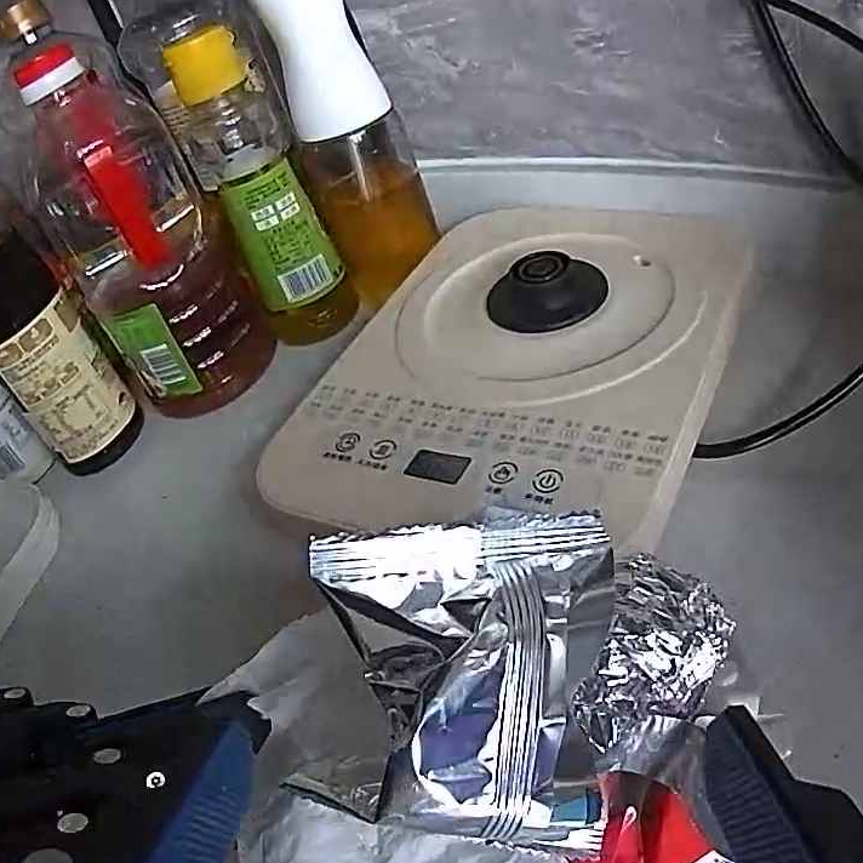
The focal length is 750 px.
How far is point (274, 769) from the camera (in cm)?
18.0
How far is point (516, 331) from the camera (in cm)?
32.2
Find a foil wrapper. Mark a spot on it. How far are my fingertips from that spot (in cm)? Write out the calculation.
Where the fingertips would meet: pixel (477, 725), depth ≈ 12.9 cm
Foil wrapper: pixel (475, 627), depth ≈ 14.3 cm
Forward = object depth - fingertip depth = 14.3 - 12.9 = 1.4 cm
Right of the fingertips ≈ 0.0 cm
Down from the fingertips ≈ -1.6 cm
Distance = sqrt(forward^2 + right^2 + down^2) = sqrt(1.4^2 + 0.0^2 + (-1.6)^2) = 2.1 cm
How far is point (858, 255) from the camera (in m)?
0.313
